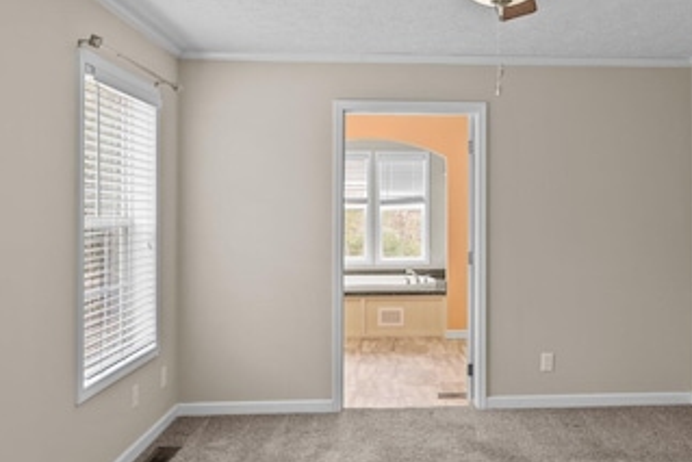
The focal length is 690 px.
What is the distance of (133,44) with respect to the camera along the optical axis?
3.80m

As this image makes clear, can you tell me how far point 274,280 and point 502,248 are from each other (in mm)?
1523

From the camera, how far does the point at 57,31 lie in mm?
2970

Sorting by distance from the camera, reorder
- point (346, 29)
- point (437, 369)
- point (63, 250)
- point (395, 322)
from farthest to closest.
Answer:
point (395, 322)
point (437, 369)
point (346, 29)
point (63, 250)

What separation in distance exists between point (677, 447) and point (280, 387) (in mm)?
2478

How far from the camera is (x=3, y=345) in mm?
2610

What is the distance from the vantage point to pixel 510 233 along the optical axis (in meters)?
4.51

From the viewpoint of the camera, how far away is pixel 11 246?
2656mm

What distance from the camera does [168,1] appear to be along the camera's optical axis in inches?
135

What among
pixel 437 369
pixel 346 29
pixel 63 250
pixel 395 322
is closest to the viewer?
pixel 63 250

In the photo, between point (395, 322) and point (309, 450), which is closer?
point (309, 450)

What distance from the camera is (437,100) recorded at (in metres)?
4.52

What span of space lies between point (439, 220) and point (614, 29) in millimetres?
4671

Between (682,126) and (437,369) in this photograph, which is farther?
(437,369)

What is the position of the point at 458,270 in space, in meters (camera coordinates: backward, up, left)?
(-7.12, -0.41, -1.21)

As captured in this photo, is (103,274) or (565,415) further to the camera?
(565,415)

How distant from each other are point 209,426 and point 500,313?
1980 mm

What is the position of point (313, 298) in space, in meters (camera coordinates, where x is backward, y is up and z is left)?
(-4.59, -0.44, 0.19)

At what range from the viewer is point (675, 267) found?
4479mm

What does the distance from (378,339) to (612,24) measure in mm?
4403

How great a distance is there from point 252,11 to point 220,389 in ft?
8.00

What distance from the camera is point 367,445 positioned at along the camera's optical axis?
3.97 m

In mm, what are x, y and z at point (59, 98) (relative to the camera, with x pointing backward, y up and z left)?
(-2999, 551, 1164)
